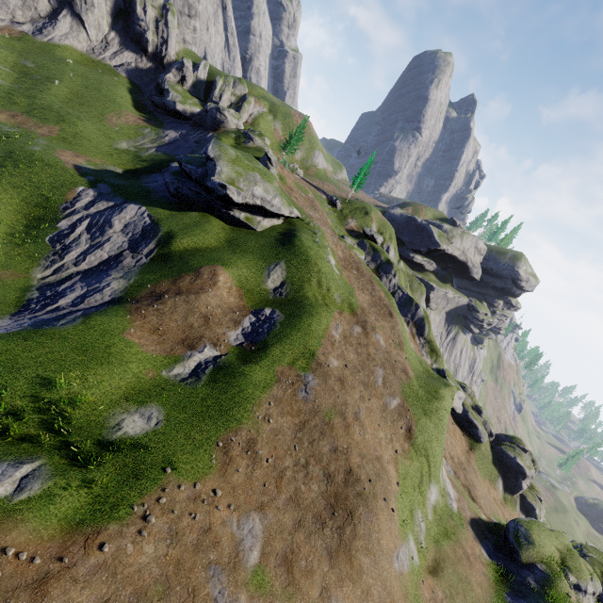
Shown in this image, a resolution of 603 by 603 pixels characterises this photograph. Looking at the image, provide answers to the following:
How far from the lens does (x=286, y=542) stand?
46.9 ft

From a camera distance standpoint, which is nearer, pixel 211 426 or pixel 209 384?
pixel 211 426

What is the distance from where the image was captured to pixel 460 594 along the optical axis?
18.6 metres

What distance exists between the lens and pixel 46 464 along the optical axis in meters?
12.8

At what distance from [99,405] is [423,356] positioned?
39.2m

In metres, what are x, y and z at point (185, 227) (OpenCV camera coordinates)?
(-12.19, -7.75, 31.58)

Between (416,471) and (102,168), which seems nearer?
(416,471)

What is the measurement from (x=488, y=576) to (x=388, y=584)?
1192 centimetres

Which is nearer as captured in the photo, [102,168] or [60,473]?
[60,473]

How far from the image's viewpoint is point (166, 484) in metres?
13.7

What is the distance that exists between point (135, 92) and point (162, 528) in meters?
69.8

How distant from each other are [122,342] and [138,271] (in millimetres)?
9778

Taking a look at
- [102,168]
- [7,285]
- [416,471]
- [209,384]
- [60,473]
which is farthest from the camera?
[102,168]

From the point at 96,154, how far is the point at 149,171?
262 inches

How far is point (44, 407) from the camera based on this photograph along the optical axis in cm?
1487

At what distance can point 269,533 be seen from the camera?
14.2 m

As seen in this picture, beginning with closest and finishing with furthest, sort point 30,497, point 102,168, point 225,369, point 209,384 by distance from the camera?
point 30,497 < point 209,384 < point 225,369 < point 102,168

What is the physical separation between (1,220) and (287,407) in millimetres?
32522

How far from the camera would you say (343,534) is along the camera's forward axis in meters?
15.5

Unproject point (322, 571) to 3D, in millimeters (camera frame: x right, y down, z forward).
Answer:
(992, 12632, 14109)

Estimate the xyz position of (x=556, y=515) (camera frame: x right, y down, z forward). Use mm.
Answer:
(63663, 53542, 75312)

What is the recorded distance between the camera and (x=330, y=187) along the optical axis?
219ft

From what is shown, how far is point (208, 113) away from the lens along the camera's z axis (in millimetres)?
50688
